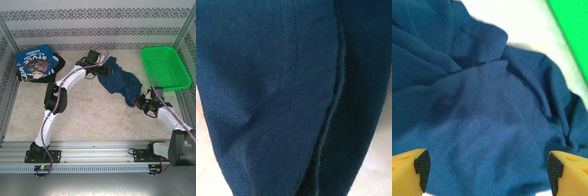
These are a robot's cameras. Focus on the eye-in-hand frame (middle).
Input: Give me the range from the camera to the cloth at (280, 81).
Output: 12.7 cm
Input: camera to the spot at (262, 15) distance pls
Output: 13.4 cm
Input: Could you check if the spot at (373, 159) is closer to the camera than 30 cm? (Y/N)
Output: Y
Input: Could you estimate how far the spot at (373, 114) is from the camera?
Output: 12.8 cm
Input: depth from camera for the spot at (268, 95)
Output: 12.9 cm
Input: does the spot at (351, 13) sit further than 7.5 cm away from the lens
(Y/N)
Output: Y
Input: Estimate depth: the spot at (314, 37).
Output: 12.5 cm
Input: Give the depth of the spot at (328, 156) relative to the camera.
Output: 12.0 cm
